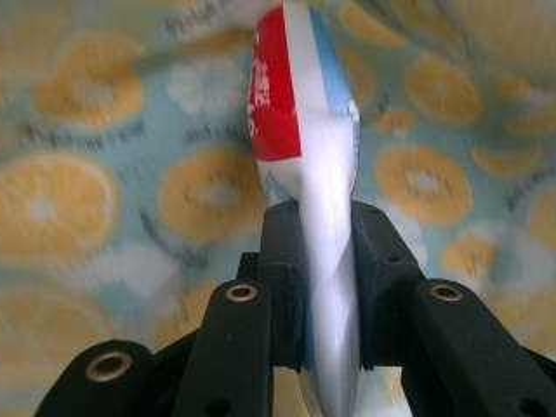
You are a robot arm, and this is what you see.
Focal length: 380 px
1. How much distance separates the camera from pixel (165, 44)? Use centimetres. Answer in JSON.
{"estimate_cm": 18.7}
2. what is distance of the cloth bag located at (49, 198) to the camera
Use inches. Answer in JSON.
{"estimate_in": 5.6}
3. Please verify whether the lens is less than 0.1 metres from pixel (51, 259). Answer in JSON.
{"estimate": false}
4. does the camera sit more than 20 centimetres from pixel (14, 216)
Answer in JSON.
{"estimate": false}
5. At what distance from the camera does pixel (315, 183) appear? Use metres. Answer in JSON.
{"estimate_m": 0.103}
